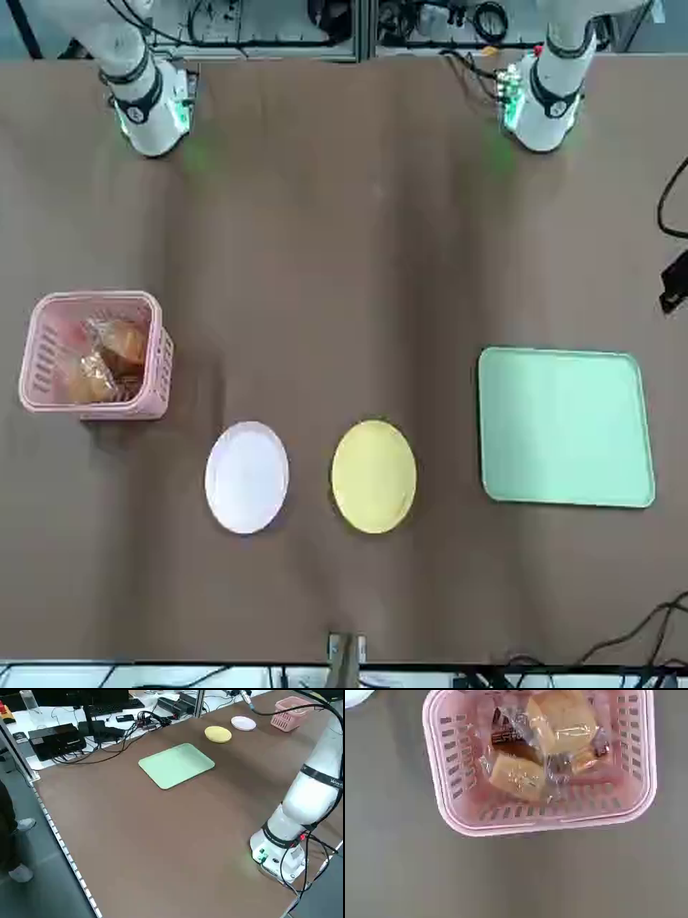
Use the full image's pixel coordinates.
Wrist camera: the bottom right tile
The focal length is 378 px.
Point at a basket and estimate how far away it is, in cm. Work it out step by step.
Location: (539, 823)
Opposite edges: (430, 760), (654, 736)
Span in the image = sqrt((654 - 430)^2 + (760 - 736)^2) = 225 px
True span ≈ 27.5 cm
Distance from the camera = focal length * true span / span in the image = 378 * 27.5 / 225 = 46.2 cm
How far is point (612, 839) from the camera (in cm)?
63.6
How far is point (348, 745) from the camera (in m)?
0.624
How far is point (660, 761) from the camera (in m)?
0.601
